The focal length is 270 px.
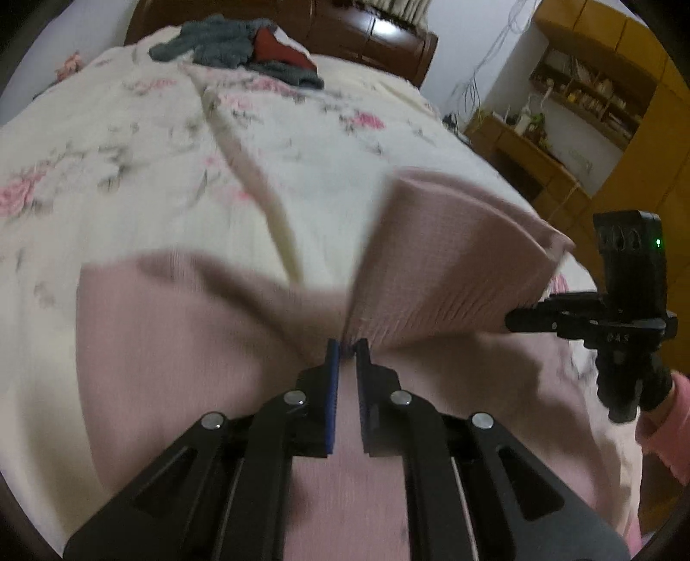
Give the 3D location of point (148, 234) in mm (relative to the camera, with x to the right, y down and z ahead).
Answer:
(-159, -39, 165)

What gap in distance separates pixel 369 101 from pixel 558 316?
2.718ft

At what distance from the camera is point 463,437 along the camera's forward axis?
0.060 m

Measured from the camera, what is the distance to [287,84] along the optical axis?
1.796 ft

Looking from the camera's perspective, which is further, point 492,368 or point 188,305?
point 492,368

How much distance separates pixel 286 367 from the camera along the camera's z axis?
14.5 centimetres

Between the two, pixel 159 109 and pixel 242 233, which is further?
pixel 159 109

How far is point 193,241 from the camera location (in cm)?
18.3

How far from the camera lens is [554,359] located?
0.771ft

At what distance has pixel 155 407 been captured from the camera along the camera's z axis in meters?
0.094

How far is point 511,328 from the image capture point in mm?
173

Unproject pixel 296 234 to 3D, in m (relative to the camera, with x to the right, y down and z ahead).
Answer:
(-0.045, -0.043, 0.227)

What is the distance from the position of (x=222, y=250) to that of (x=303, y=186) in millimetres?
142

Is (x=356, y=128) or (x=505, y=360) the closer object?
(x=505, y=360)

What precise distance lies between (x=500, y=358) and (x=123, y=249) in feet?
1.064

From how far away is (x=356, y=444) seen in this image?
0.420 ft

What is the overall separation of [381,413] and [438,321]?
4.12 inches

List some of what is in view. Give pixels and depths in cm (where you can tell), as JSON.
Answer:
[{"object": "dark wooden headboard", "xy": [367, 30]}, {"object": "floral cream quilt", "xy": [301, 143], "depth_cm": 37.2}]
